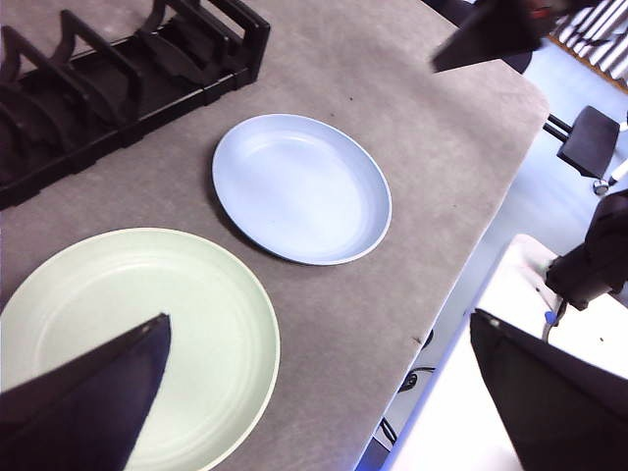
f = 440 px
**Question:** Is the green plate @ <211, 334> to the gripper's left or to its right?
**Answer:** left

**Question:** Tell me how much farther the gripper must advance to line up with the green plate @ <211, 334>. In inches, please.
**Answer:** roughly 8.1 in

